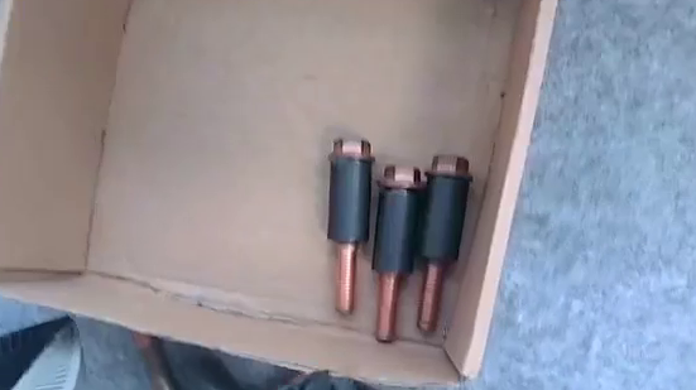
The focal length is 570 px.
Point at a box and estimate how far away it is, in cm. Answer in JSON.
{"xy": [169, 112], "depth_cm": 25.9}
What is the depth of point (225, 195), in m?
0.26
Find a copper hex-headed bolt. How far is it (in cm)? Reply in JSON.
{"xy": [350, 171], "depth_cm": 23.4}
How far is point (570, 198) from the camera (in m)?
0.25
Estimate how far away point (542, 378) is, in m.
0.25
